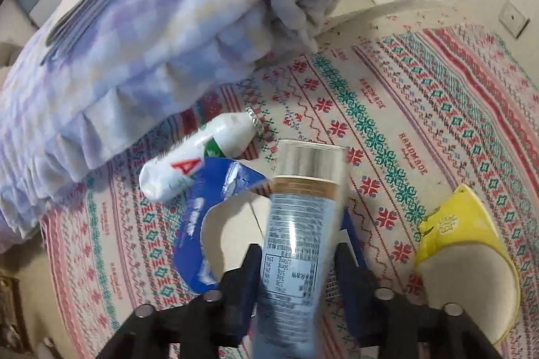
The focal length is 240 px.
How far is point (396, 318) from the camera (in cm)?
5.8
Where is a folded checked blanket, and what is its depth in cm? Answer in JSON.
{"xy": [153, 27], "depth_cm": 12.7}
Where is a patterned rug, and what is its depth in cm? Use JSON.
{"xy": [440, 115], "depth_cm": 19.7}
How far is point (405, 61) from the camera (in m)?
0.219
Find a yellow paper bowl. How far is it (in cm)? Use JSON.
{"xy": [467, 258], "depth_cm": 11.1}
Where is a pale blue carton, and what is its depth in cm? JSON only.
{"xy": [297, 258], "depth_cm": 8.9}
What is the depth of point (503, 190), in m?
0.168
